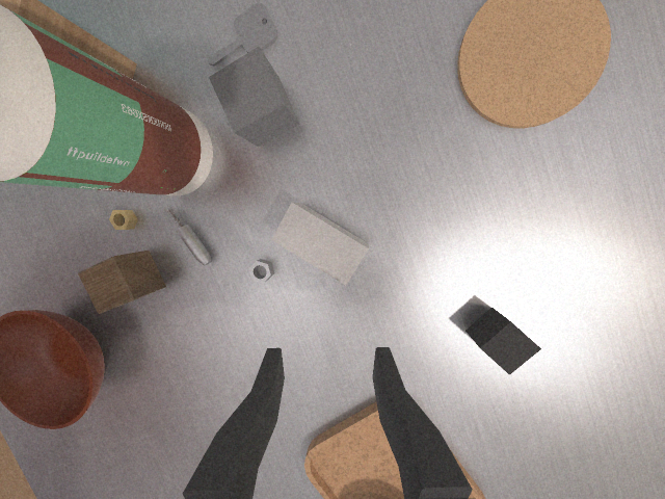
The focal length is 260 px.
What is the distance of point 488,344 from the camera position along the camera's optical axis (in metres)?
0.170

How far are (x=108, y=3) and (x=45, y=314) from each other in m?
0.245

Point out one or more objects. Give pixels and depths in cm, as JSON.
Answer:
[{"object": "tray", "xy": [358, 461], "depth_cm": 22.1}, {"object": "nut", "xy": [258, 274], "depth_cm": 20.9}, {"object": "bottle", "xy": [89, 122], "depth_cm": 11.3}, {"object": "cube", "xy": [254, 99], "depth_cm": 15.7}, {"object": "plug", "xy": [191, 240], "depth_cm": 20.5}, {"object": "block", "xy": [320, 242], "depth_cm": 17.3}]

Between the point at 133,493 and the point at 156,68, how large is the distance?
1.297 ft

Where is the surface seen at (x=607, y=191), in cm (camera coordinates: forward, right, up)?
(17.2, 18.1, 3.8)

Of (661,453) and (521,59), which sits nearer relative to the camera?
(521,59)

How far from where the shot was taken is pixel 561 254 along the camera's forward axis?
0.181 metres

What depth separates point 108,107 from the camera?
0.120m

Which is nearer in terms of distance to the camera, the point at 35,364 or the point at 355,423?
the point at 355,423

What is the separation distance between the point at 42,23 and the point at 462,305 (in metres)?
0.311

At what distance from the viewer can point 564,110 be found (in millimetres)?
165

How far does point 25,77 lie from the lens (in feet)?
0.299

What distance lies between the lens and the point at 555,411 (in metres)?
0.197

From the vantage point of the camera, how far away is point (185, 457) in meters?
0.248

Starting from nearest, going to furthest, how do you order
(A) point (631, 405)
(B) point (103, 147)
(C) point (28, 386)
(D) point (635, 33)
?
1. (B) point (103, 147)
2. (D) point (635, 33)
3. (A) point (631, 405)
4. (C) point (28, 386)

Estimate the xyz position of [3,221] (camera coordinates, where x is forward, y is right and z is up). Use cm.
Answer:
(23.7, -29.8, 2.5)

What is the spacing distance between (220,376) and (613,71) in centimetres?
35.9

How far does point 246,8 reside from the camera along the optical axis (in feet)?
0.604
